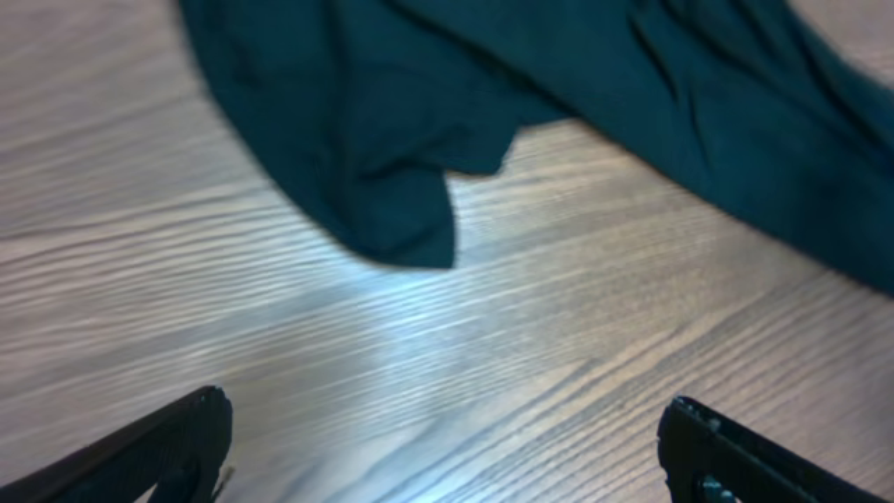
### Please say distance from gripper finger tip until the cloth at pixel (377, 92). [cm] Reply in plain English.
I estimate 21.0 centimetres.

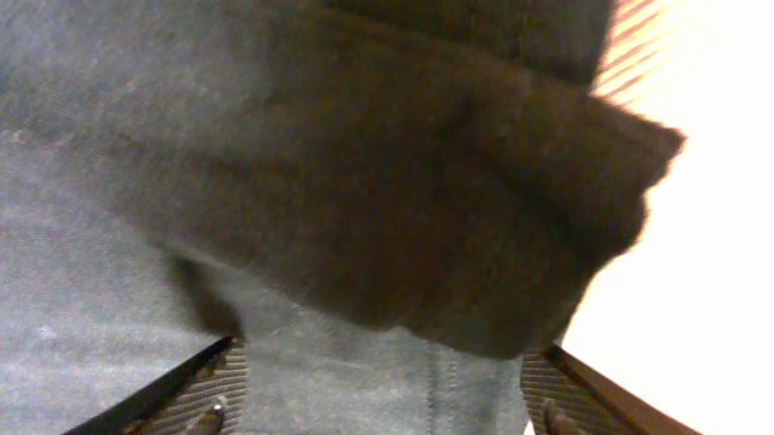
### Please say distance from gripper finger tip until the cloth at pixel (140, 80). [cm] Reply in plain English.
I estimate 7.7 centimetres.

